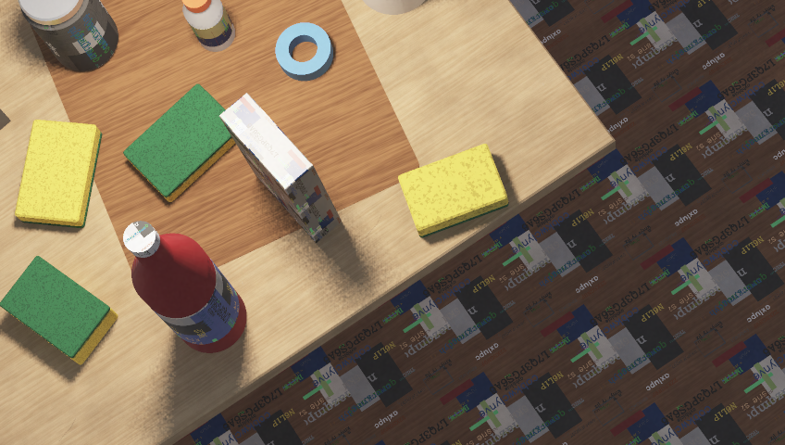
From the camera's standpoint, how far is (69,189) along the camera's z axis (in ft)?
6.602

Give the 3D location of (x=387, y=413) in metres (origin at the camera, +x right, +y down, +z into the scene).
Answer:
(-0.008, 0.289, 2.833)

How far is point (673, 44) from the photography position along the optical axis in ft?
9.680

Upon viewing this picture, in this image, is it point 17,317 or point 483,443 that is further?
point 483,443

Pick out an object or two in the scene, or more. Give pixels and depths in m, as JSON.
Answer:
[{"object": "sponge", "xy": [58, 173], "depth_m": 2.019}]

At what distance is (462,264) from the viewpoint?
2888mm

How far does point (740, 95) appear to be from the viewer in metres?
2.912

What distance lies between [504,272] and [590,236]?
14.2cm

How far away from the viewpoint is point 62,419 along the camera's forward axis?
6.446 ft

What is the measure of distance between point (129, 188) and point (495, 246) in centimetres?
97.0

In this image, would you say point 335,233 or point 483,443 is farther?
point 483,443

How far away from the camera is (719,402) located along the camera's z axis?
277.4 centimetres

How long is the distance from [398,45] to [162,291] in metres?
0.438

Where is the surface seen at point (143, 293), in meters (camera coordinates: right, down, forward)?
(-0.239, 0.068, 1.786)

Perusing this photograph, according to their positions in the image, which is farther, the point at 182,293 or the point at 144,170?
the point at 144,170

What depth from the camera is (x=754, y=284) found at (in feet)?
9.252

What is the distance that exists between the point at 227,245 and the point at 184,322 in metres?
0.178

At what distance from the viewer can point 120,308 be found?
78.47 inches
